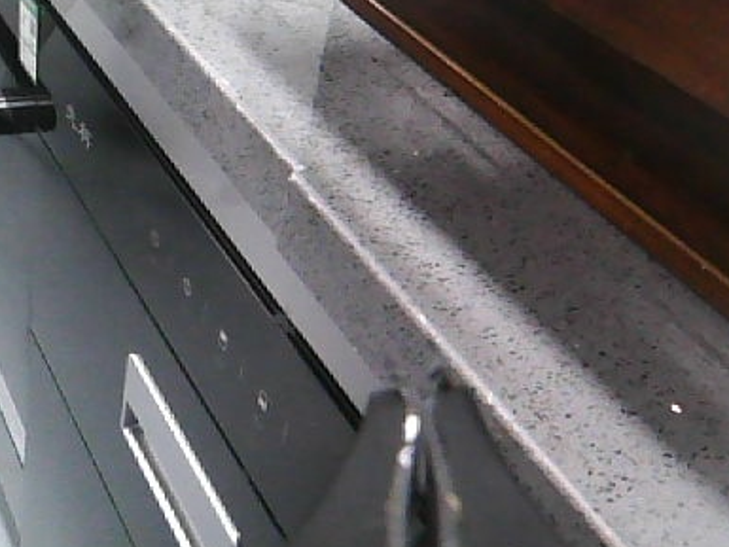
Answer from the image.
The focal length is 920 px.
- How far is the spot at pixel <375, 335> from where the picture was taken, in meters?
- About 0.351 meters.
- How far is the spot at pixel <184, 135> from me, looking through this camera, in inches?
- About 18.8 inches.
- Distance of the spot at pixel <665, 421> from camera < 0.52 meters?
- Yes.
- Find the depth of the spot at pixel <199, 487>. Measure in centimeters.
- About 57.1 centimeters.
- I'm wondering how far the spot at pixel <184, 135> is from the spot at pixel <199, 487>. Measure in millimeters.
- About 218 millimeters.
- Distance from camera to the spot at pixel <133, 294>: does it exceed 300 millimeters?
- Yes.
